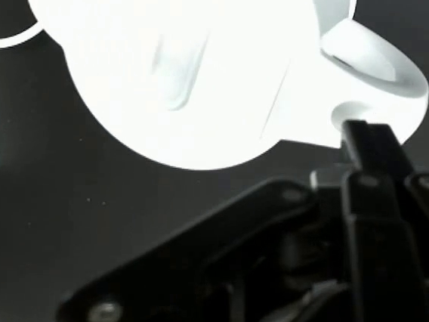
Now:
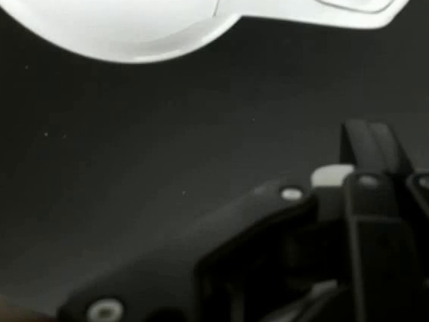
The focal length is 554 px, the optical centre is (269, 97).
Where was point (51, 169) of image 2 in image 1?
[89, 231]
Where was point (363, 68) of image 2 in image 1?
hidden
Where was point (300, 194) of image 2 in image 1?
on the gripper
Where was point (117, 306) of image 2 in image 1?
on the gripper
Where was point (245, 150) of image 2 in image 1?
hidden
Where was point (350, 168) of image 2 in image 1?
on the gripper
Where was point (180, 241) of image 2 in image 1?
on the gripper
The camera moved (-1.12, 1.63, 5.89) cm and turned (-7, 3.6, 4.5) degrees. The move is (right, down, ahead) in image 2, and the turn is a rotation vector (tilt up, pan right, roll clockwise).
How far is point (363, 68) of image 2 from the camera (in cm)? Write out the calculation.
In image 1: hidden, so can't triangulate
Depth ≈ 39.6 cm
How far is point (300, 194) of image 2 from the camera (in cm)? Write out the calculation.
In image 1: it moves with the camera, so can't triangulate
Depth ≈ 12.2 cm
